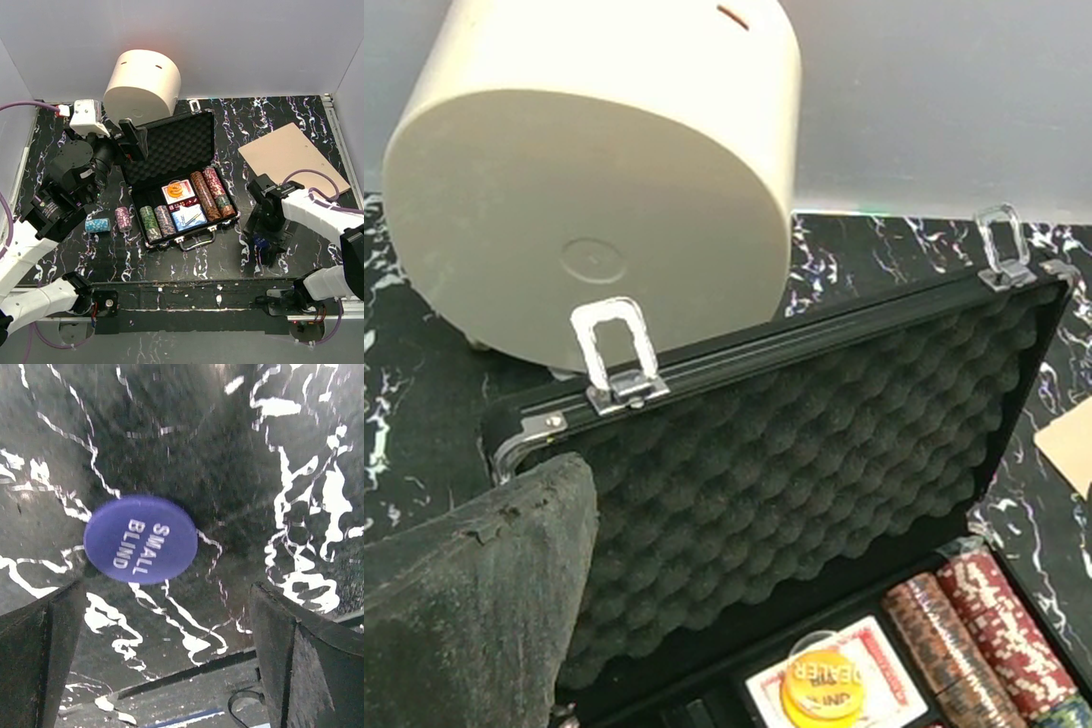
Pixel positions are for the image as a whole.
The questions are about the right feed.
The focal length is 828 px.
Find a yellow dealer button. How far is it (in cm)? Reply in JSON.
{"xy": [827, 690], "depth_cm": 47.3}
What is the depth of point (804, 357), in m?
0.344
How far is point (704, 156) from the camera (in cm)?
42.1
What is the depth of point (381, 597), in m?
0.083
